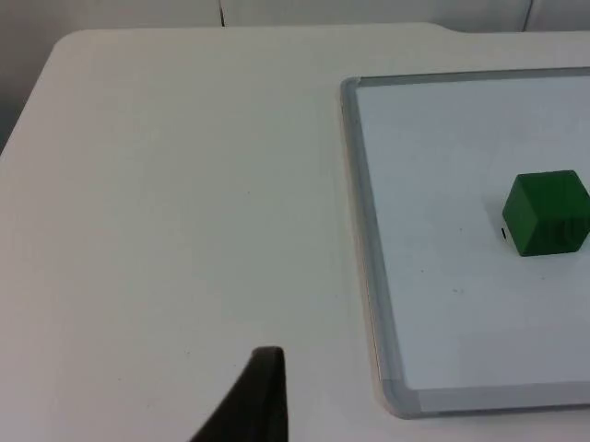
the spot at pixel (324,160) camera depth:
56.5 cm
more distant of the spot at pixel (545,36) / the spot at pixel (453,408):
the spot at pixel (545,36)
the spot at pixel (272,94) / the spot at pixel (339,33) distance:
15.0 cm
dist the spot at pixel (324,160) to the spot at pixel (545,36):
35.7 cm
dist the spot at pixel (453,408) to the spot at pixel (80,144):
44.0 cm
